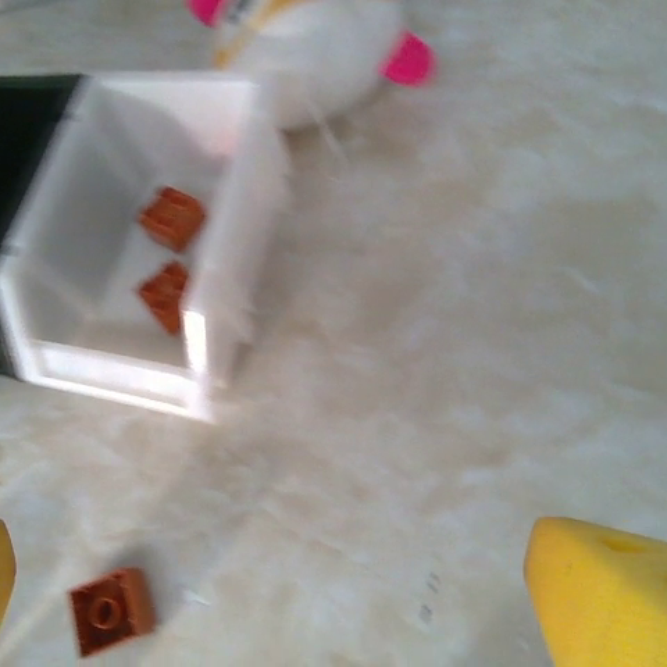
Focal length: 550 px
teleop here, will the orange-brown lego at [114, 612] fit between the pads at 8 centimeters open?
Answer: Yes
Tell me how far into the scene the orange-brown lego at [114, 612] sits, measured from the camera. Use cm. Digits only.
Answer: 25.8
